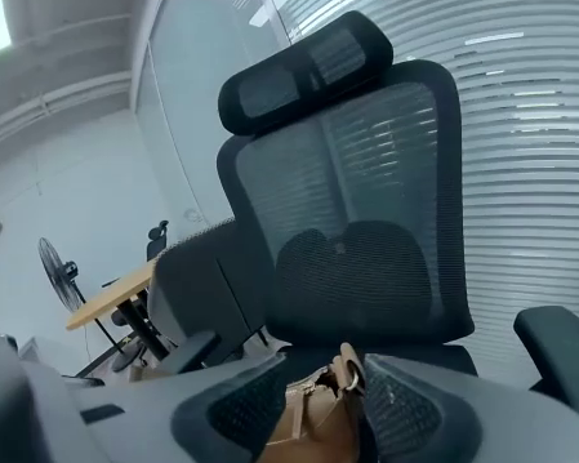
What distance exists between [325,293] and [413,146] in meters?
0.321

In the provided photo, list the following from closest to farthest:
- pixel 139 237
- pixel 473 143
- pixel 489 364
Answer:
pixel 473 143 < pixel 489 364 < pixel 139 237

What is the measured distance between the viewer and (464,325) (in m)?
0.254

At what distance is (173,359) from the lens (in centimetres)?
30.6

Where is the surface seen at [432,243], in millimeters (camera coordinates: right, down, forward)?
(235, 14, 269)

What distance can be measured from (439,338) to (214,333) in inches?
18.46

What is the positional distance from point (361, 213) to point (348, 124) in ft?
0.546

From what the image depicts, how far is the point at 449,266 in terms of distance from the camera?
0.836 ft

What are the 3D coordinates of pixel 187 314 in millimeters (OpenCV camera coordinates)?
(-282, 214, 480)

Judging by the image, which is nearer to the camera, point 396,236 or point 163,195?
point 396,236

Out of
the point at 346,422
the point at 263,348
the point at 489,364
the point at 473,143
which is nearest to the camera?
the point at 346,422

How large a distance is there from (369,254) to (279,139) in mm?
304

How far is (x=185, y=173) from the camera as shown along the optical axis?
1261 millimetres

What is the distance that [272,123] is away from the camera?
0.407 metres

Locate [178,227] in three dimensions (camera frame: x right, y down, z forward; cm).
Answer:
(-120.5, -6.1, 203.4)

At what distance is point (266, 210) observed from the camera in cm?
44.8

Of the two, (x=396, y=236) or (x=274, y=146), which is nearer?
(x=396, y=236)

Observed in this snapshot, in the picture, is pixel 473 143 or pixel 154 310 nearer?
pixel 473 143

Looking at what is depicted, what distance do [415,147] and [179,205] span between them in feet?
5.886

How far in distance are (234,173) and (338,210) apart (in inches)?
11.24

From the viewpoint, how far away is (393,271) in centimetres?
30.9

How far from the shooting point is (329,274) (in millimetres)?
374

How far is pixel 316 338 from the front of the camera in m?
0.423
